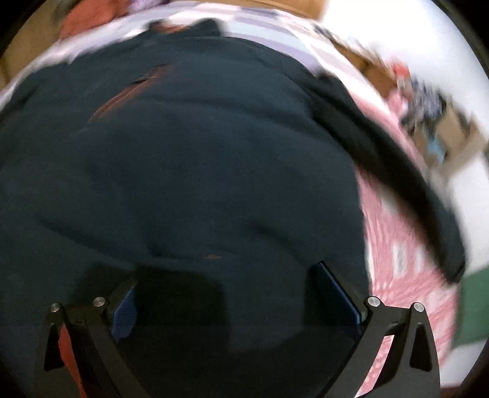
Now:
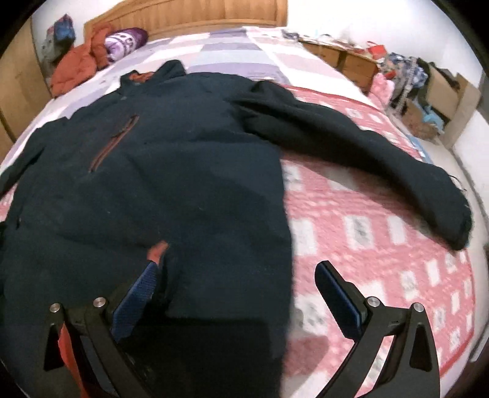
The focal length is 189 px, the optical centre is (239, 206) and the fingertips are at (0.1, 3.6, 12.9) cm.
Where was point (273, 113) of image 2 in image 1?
[346, 113]
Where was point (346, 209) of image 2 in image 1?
[394, 236]
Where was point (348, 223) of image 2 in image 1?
[394, 251]
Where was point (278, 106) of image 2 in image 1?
[353, 108]
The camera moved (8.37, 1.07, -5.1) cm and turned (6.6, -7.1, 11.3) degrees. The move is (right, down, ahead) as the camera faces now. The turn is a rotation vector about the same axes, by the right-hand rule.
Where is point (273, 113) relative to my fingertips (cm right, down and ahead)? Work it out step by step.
Same point in image 1: (346, 113)
Lens distortion: too large to triangulate
Depth ≈ 22.6 cm
Right of the camera ≈ 4.5 cm
Down from the camera ≈ -12.4 cm
Offset = (right, down, depth) - fingertips = (4.5, -12.4, 22.6) - (0.1, 3.6, 12.9) = (4.4, -16.0, 9.7) cm
Would the fingertips close on that exact spot? no
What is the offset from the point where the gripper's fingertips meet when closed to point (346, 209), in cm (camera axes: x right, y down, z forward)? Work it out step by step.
Same point in image 1: (394, 236)
Lens distortion: too large to triangulate
Depth ≈ 19.0 cm
Right of the camera ≈ 12.2 cm
Down from the camera ≈ 0.3 cm
Offset = (right, down, depth) - fingertips = (12.2, 0.3, 19.0) - (0.1, 3.6, 12.9) = (12.1, -3.3, 6.1) cm
Would the fingertips close on that exact spot? no
